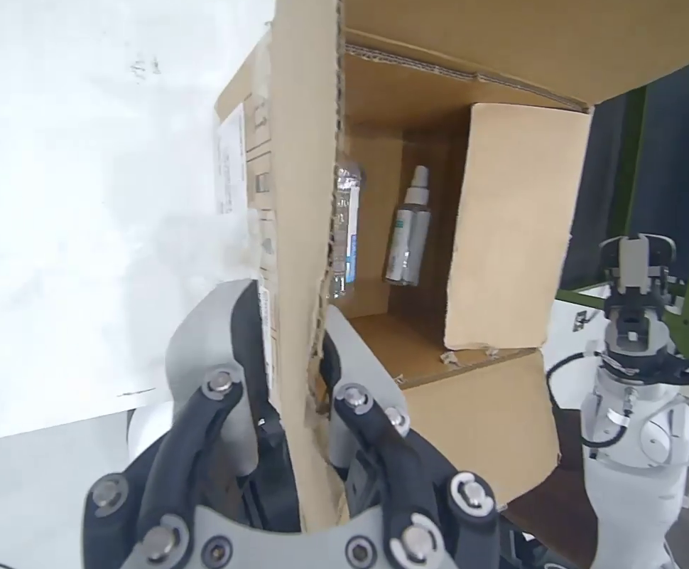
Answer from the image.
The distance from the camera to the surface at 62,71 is 24.0 centimeters.
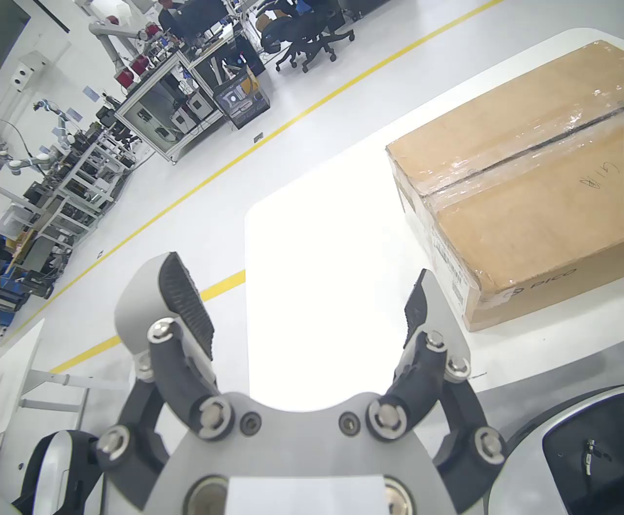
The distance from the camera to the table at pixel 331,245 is 36.2 centimeters.
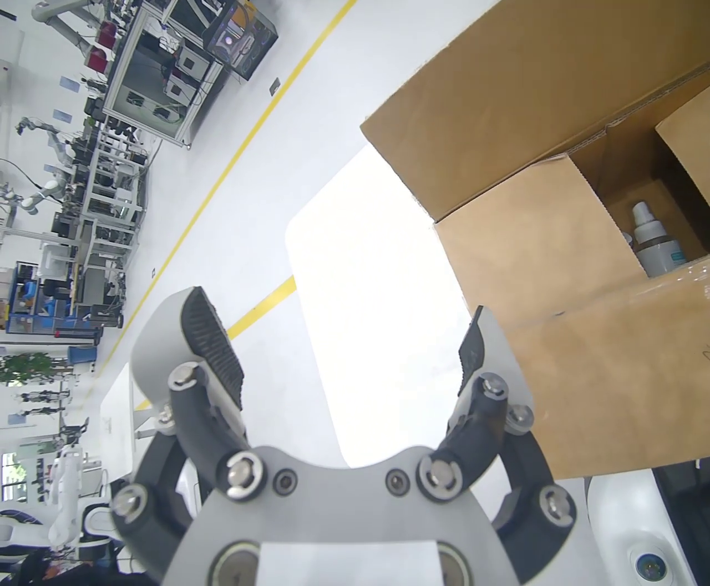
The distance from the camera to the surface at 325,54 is 166.7 centimeters.
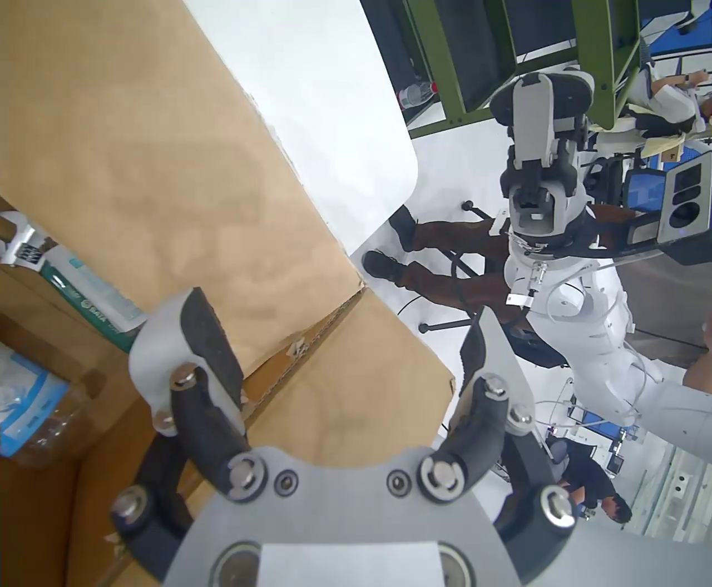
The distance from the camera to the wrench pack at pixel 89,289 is 20.3 centimeters.
